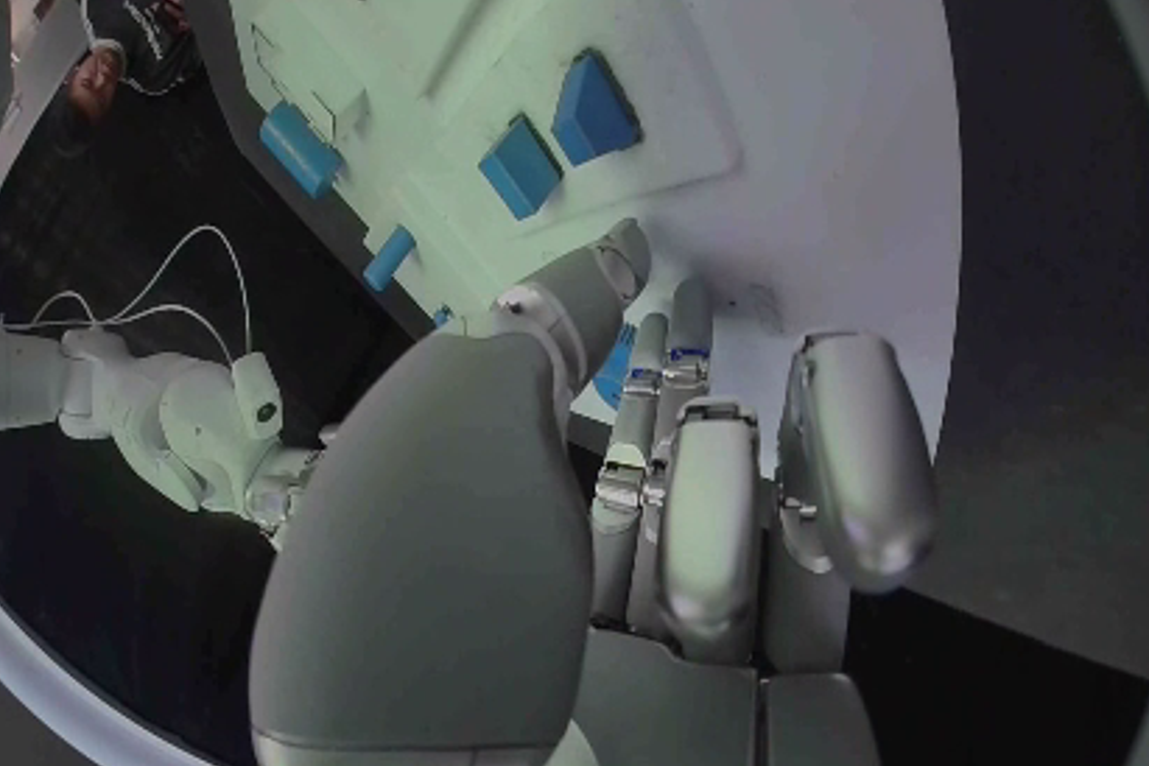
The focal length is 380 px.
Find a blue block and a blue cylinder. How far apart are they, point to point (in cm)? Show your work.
Blue block: pixel (521, 169), depth ~ 10.8 cm
Blue cylinder: pixel (381, 266), depth ~ 22.3 cm
Difference in the image plane ~ 10.1 cm
Depth difference = 22.3 - 10.8 = 11.5 cm
Distance = sqrt(difference in the image plane**2 + depth difference**2) = sqrt(10.1**2 + 11.5**2) = 15.3 cm
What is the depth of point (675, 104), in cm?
7.8
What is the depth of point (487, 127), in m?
0.119
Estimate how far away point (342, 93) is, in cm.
14.8
